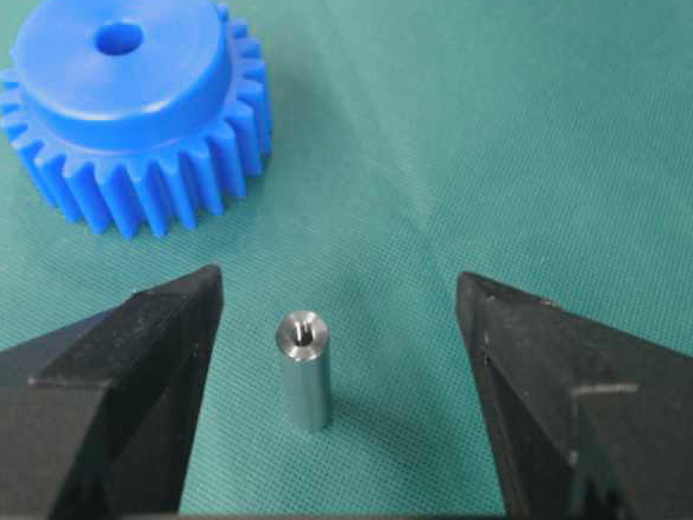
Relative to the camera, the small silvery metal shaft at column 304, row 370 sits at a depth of 168mm.
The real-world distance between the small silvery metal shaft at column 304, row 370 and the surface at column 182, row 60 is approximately 98mm.
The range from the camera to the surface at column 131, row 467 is 113mm.
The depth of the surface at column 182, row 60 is 214mm.
